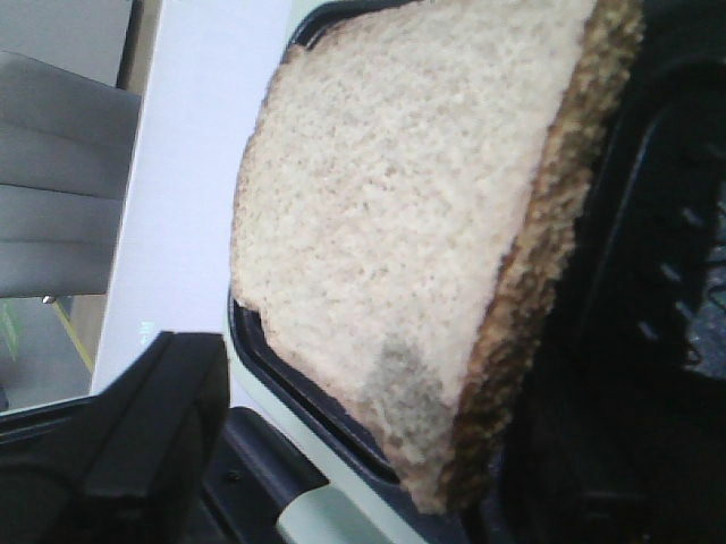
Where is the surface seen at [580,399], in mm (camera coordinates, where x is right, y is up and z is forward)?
(36, -26, 94)

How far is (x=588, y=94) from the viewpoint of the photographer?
0.329ft

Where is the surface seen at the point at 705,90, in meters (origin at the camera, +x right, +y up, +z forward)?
(0.062, 0.029, 0.102)

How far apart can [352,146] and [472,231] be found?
0.054 m

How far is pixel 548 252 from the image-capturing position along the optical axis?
0.105 m

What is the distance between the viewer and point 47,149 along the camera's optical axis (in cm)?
119.5

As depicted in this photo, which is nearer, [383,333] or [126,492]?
[126,492]

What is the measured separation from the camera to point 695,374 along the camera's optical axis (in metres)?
0.102

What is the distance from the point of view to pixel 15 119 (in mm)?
1140

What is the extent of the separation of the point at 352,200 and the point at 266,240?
0.044 m

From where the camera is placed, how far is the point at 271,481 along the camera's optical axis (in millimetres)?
170

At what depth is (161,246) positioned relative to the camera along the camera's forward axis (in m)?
0.426

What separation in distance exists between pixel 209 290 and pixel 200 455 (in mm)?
281

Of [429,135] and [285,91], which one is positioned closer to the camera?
[429,135]

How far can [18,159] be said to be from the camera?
3.860 ft

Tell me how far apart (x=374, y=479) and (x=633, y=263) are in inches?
3.57

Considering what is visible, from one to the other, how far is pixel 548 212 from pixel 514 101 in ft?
0.078

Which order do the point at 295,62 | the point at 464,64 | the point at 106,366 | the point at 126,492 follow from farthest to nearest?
1. the point at 106,366
2. the point at 295,62
3. the point at 464,64
4. the point at 126,492

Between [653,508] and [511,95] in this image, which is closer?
[653,508]

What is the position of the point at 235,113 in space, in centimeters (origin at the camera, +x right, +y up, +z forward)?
(-8.2, 8.5, 35.6)

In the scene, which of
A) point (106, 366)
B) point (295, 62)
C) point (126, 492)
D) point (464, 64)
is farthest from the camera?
point (106, 366)

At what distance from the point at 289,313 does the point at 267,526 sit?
0.059 m

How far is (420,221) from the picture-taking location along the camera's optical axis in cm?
13.0
